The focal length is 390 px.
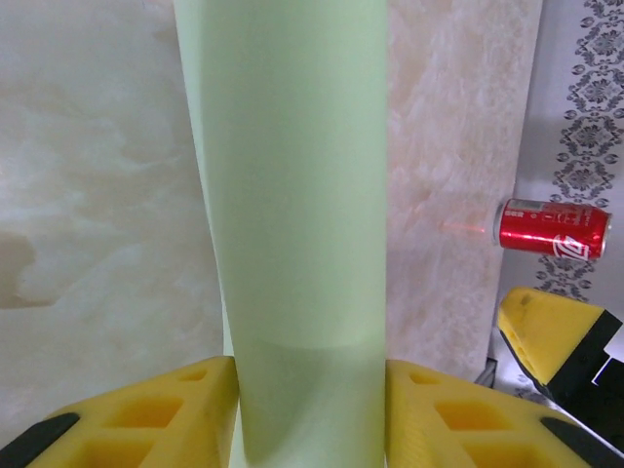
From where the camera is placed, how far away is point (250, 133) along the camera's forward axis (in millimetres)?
65

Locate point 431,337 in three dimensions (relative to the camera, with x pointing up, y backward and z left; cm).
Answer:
(-10.3, -39.1, -12.9)

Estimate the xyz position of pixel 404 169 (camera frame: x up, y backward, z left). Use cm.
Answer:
(5.0, -28.4, -7.3)

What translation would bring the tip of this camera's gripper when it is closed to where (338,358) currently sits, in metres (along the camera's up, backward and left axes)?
(0.011, 0.020, -0.006)

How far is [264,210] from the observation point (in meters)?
0.07

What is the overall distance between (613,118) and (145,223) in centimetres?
61.2

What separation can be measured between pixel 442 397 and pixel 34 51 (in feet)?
0.45

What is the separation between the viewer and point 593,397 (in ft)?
0.73

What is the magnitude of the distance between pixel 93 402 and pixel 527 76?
58.8cm

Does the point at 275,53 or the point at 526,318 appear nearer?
the point at 275,53

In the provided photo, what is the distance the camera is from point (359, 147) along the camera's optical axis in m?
0.07

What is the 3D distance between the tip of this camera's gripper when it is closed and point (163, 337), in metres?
0.09

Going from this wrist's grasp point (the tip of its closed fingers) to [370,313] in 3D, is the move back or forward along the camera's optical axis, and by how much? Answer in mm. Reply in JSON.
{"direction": "back", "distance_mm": 18}

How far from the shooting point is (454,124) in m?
0.34

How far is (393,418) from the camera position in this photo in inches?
3.23

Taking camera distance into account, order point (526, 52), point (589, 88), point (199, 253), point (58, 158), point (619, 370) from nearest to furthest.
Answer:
point (58, 158) < point (199, 253) < point (619, 370) < point (526, 52) < point (589, 88)

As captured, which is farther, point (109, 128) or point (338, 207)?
point (109, 128)

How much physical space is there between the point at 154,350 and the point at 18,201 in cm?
7.4

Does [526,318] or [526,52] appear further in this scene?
[526,52]

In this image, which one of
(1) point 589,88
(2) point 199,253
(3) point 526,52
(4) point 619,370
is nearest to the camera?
(2) point 199,253

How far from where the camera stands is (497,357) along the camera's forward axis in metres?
0.65

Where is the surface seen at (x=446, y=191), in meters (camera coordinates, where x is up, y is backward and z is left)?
(0.042, -0.353, -0.130)

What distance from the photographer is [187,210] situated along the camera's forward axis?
6.06 inches

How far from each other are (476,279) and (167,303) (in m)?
0.42

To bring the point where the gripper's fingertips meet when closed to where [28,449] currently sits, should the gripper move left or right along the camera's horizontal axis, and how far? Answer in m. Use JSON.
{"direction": "left", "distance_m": 0.041}

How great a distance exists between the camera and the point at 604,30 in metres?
0.50

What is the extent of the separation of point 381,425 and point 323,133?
0.07 m
